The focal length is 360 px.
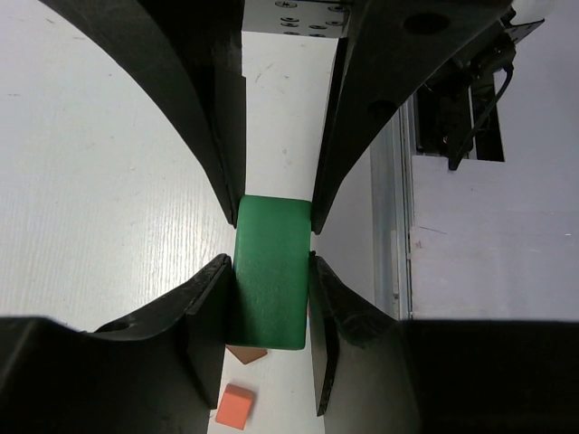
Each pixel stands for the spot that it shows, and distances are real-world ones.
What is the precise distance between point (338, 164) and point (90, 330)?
0.37m

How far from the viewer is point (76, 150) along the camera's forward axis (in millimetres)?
407

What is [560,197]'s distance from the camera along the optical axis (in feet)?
1.45

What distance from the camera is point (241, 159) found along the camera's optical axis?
0.451ft

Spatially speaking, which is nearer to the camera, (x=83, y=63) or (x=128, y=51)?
(x=128, y=51)

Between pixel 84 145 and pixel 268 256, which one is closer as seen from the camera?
pixel 268 256

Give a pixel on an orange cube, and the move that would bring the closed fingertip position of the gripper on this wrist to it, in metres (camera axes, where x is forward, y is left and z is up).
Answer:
(235, 406), offset (0.198, 0.041, -0.167)

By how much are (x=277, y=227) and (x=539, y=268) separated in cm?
42.3

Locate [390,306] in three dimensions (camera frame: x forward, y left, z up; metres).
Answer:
(0.406, -0.123, -0.098)

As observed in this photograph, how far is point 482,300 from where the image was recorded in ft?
1.34

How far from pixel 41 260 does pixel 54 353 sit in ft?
1.38

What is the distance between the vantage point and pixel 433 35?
6.1 cm

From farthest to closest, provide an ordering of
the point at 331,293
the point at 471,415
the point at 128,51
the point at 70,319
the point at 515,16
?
the point at 70,319, the point at 515,16, the point at 331,293, the point at 128,51, the point at 471,415

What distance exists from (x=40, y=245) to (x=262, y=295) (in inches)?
14.26

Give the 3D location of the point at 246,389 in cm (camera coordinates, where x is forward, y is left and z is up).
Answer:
(35.4, 3.6, -16.9)

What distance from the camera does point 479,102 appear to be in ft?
1.45

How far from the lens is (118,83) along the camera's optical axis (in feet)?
1.39

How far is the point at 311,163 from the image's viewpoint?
16.72 inches
